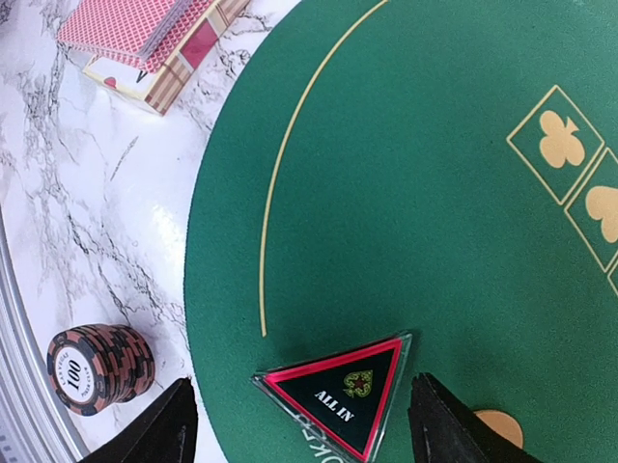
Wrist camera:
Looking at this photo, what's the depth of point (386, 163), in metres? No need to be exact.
0.14 m

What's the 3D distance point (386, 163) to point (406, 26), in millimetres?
81 mm

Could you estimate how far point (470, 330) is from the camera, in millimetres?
128 mm

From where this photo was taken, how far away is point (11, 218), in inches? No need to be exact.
7 in

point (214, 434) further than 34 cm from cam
no

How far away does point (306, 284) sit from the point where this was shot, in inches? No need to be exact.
6 in

